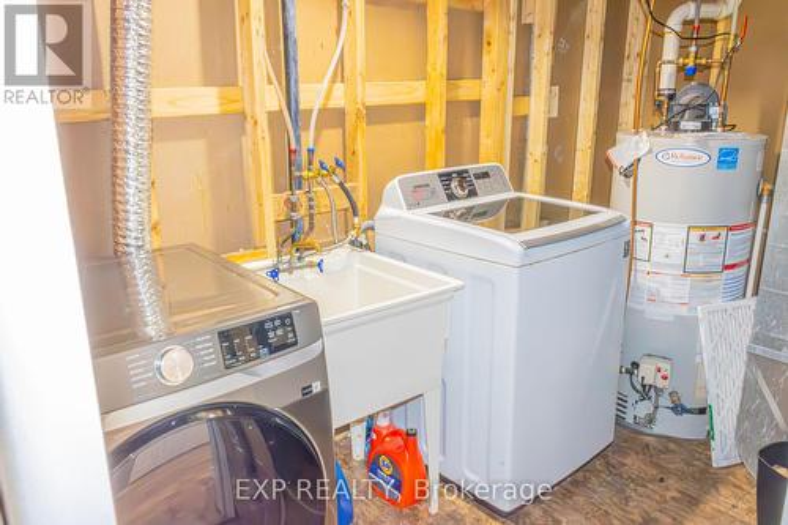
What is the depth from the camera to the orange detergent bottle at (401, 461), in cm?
201.0
